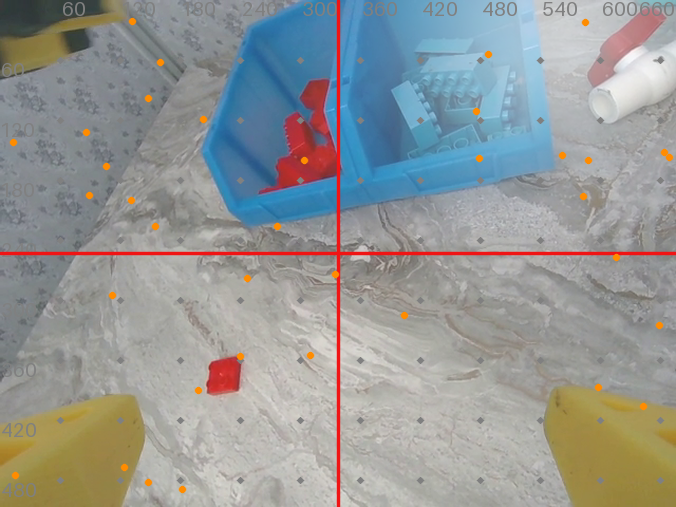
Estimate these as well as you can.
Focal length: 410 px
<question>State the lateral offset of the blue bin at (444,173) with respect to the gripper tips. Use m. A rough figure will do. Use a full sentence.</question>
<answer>To be in line with the blue bin at (444,173), the fingertips should slide 0.09 meters to the right.</answer>
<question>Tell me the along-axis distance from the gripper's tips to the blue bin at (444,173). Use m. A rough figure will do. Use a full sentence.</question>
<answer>The approach depth from the fingertips to the blue bin at (444,173) is about 0.27 meters.</answer>
